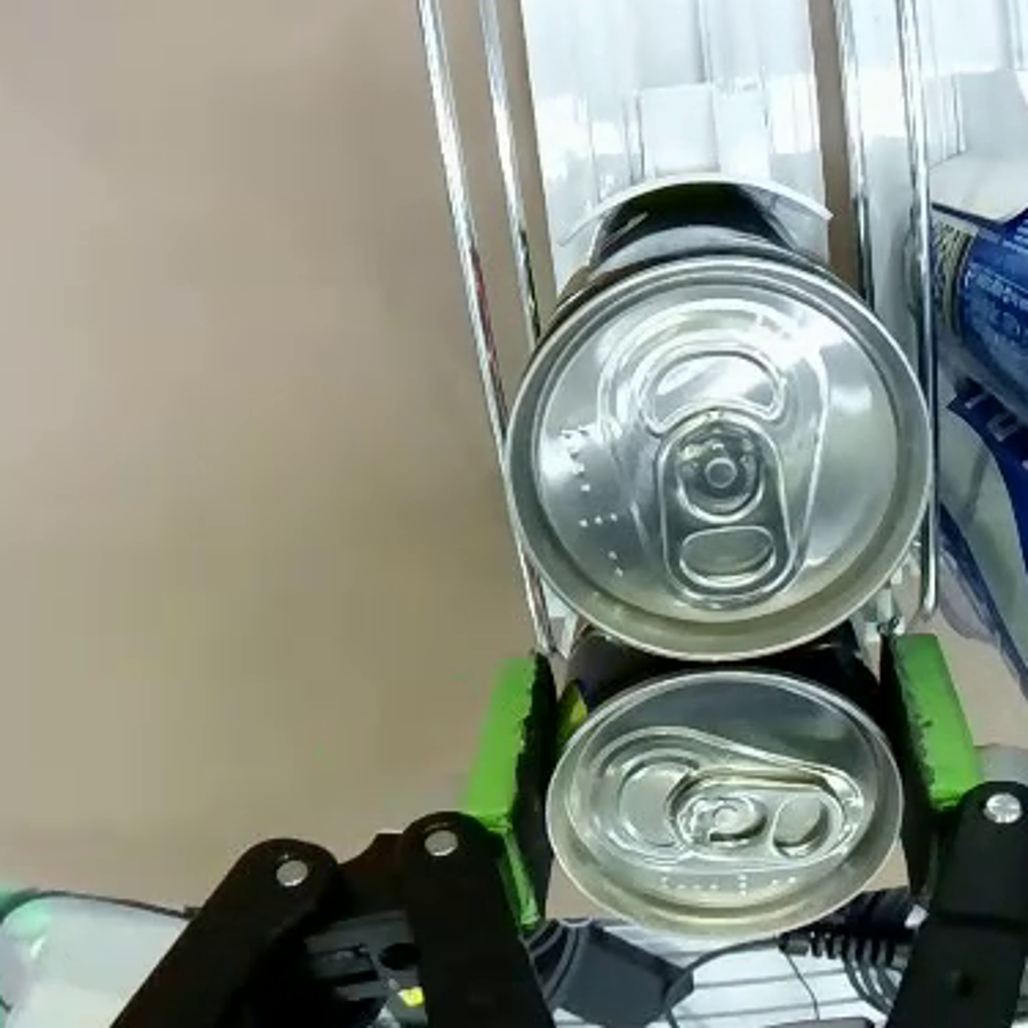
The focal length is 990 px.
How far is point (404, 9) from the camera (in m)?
0.217
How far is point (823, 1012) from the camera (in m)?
0.518
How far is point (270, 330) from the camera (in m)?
0.243
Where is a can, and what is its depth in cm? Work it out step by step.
Pixel: (719, 442)
Opposite edges: (571, 288), (851, 611)
Apparent span = √((851 - 571)² + (611 - 288)²) = 427 px
Real span ≈ 5.3 cm
Depth = focal length · real span / apparent span = 990 · 5.3 / 427 = 12.3 cm
